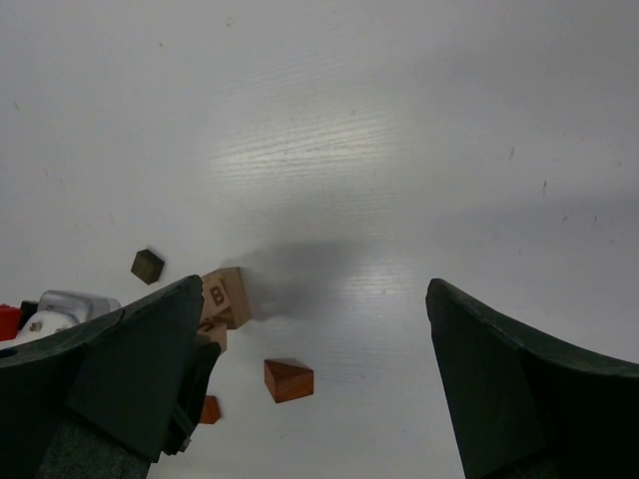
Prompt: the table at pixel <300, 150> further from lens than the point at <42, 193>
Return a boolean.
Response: False

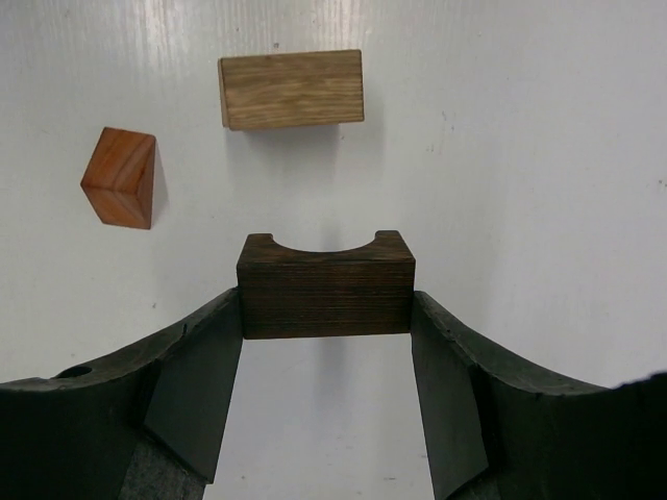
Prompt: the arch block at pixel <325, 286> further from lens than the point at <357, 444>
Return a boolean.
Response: False

